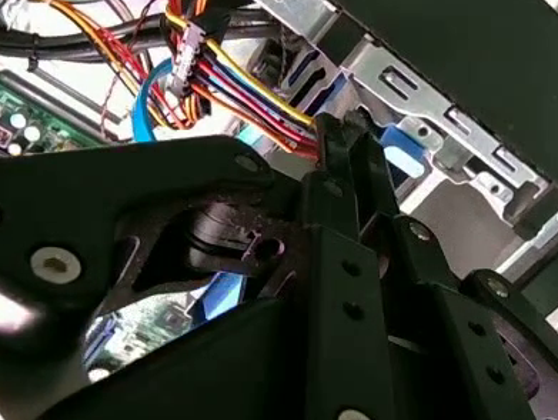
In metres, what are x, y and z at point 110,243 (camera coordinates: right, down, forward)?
(-0.023, 0.005, 0.078)

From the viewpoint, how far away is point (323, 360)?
72mm

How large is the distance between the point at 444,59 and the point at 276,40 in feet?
0.486

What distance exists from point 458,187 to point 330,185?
0.577 feet

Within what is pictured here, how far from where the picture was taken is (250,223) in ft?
0.361

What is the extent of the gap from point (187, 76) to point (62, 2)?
0.398 ft

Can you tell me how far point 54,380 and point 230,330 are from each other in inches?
0.92

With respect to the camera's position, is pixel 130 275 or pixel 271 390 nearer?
pixel 271 390

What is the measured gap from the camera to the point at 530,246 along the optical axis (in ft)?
0.643

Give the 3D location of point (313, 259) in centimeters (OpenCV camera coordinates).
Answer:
(0.6, 0.8, 9.1)

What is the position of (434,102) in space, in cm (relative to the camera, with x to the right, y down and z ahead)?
(4.7, -3.2, 16.6)

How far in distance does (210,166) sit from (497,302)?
0.064 m

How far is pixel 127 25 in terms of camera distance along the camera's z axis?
0.257 metres

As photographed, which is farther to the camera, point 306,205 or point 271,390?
point 306,205

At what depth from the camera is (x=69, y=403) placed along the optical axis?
0.063 m

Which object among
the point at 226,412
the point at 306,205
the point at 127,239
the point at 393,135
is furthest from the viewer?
the point at 393,135

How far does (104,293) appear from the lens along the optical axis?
7.2cm

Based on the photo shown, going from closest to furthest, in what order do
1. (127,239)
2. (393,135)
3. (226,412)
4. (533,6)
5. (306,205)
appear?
(226,412) < (127,239) < (306,205) < (533,6) < (393,135)

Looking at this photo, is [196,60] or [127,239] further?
[196,60]

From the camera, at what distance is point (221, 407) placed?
0.069 metres

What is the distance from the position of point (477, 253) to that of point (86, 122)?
228 millimetres

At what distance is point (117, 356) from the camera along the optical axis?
1.353 ft

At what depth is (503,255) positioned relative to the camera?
0.672ft
